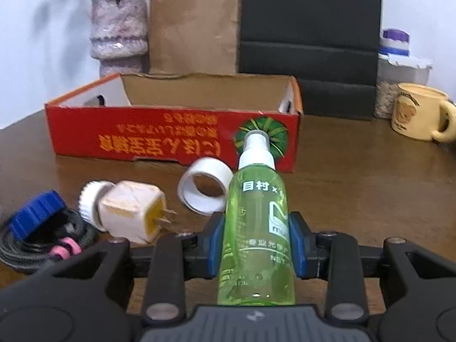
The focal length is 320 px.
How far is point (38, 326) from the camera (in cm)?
4.2
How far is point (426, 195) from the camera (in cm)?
31.3
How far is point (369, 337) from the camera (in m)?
0.048
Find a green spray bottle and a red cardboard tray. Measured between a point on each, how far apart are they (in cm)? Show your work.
Green spray bottle: pixel (257, 233), depth: about 12.0 cm
Red cardboard tray: pixel (175, 135), depth: about 34.5 cm
Gap in the image plane: about 10.3 cm
Depth gap = 34.5 - 12.0 = 22.5 cm
Distance = sqrt(gap in the image plane^2 + depth gap^2) = sqrt(10.3^2 + 22.5^2) = 24.7 cm
